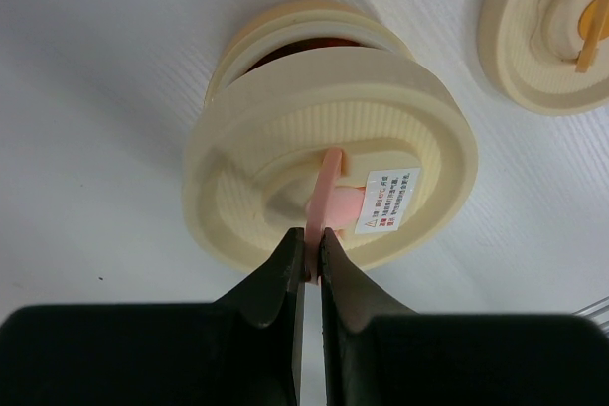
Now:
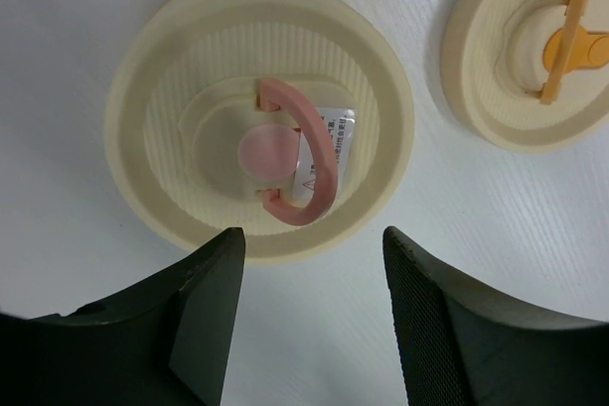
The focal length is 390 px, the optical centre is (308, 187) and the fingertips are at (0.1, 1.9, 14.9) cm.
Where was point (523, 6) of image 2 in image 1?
out of view
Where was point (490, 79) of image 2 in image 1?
[526, 53]
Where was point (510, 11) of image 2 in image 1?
out of view
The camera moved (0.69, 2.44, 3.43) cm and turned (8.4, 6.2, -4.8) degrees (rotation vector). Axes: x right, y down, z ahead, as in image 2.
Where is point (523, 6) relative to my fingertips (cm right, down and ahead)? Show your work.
In image 1: out of view, so can't triangulate
Depth by eye ~ 19.0 cm
Right of the camera ~ 10.6 cm
Down from the camera ~ -9.0 cm
Offset = (right, down, depth) - fingertips = (10.6, -9.0, 19.0) - (0.1, 1.9, 14.9) = (10.5, -10.9, 4.1) cm
Between the fingers? no
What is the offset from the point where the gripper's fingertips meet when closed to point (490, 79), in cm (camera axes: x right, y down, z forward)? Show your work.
In image 1: (526, 53)
Lens distortion: small
Corrected for the turn = (526, 53) rotated by (-8.4, -6.2, 4.8) degrees = (474, 135)
Disparity in y = 135 - 79 = 56 px
Pixels from centre = 135 - 187 = -52 px
Depth = (focal length * move down - pixels from centre * move ahead) / disparity = (390 * 2.44 - (-52) * 3.43) / 56 = (951.6 - (-178.36)) / 56 = 1129.96 / 56 = 20.2 cm
Right of the camera = (x - centre x) * depth / focal length = (490 - 308) * 20.2 / 390 = 9.4 cm
Down from the camera = (y - centre y) * depth / focal length = (79 - 187) * 20.2 / 390 = -5.6 cm
Offset = (right, down, depth) - fingertips = (9.4, -5.6, 20.2) - (0.1, 1.9, 14.9) = (9.3, -7.5, 5.3) cm
Between the fingers? no
